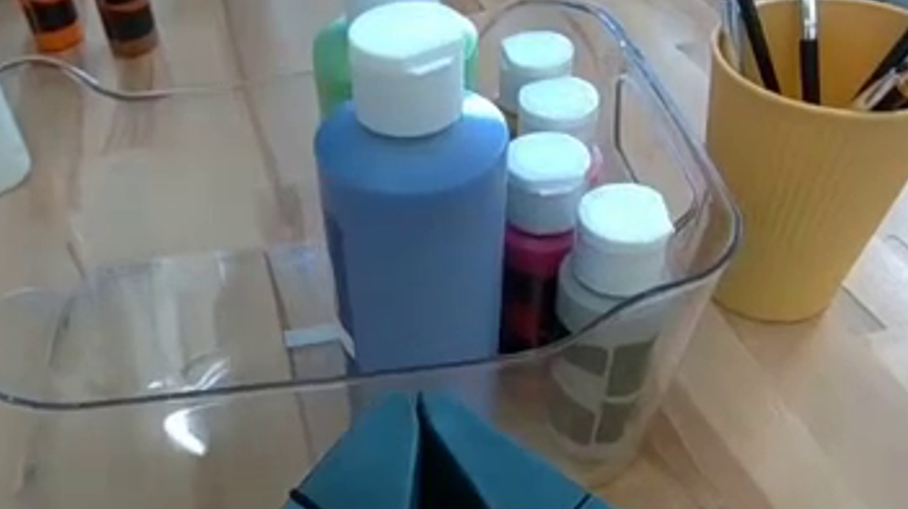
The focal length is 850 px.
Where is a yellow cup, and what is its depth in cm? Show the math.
Location: (816, 164)
Edges: (709, 90), (887, 205)
Apparent size = sqrt((887 - 709)^2 + (205 - 90)^2) = 212 px
Real size ≈ 7.2 cm
Depth = focal length * real size / apparent size = 850 * 7.2 / 212 = 28.9 cm
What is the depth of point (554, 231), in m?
0.24
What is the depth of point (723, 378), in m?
0.32
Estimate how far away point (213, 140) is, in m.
0.47
